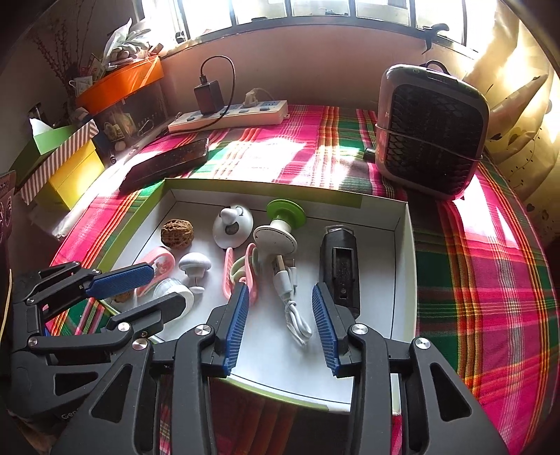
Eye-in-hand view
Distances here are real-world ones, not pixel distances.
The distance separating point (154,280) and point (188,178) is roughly one hundred seven millimetres.
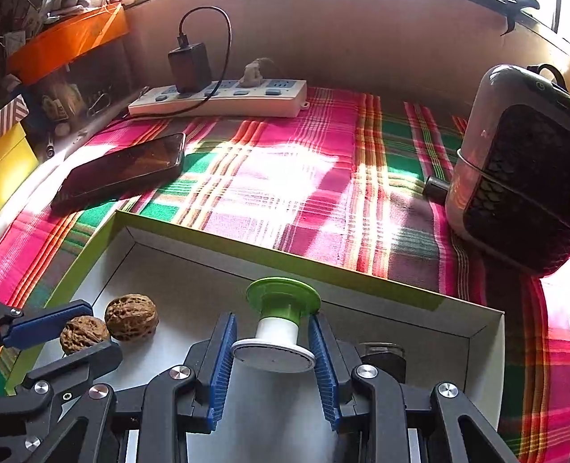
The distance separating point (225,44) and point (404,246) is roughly four hundred thirty-six millimetres.
